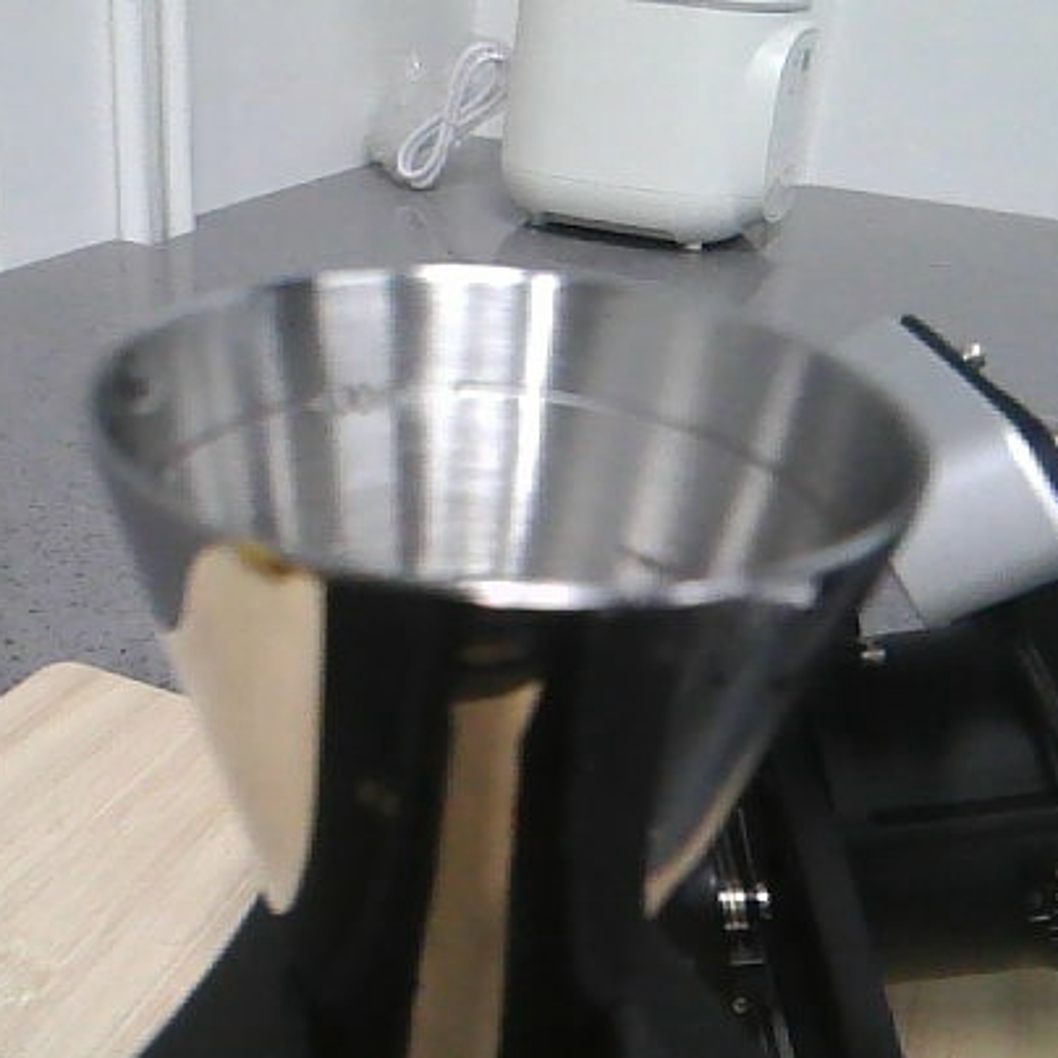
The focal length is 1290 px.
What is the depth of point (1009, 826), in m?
0.22
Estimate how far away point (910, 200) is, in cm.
117.8
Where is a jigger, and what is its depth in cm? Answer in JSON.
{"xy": [504, 548], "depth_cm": 11.2}
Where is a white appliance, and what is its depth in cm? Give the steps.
Location: (653, 111)
Edge pixels: (506, 123), (805, 123)
Span in the image = 805 - 506 = 299 px
Actual span ≈ 22.0 cm
Distance from the camera = focal length · actual span / span in the image = 1290 · 22.0 / 299 = 94.9 cm
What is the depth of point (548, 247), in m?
0.92
